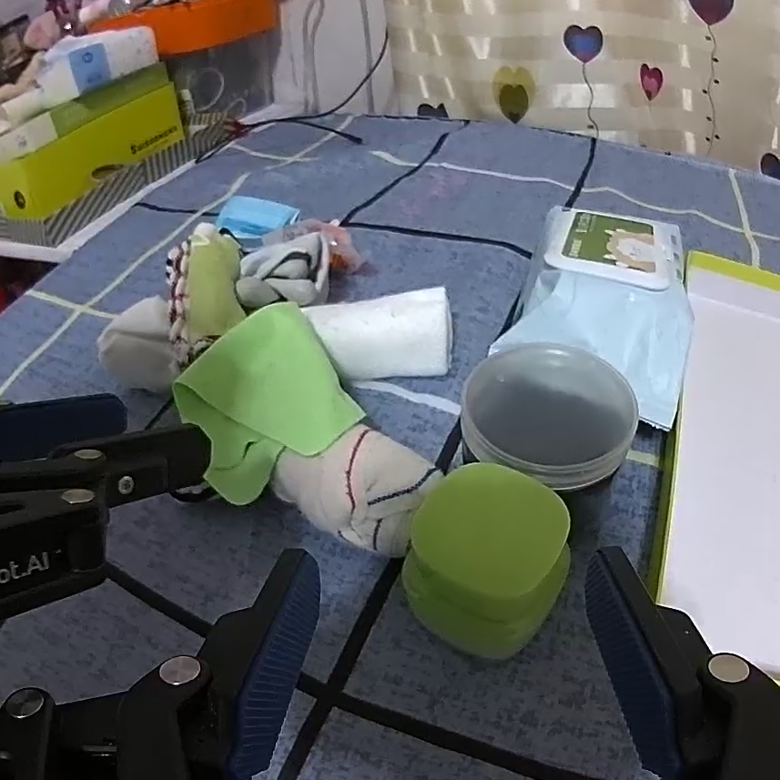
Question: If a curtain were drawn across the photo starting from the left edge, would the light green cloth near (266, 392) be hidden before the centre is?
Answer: yes

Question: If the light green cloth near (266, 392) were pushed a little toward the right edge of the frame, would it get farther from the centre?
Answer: no

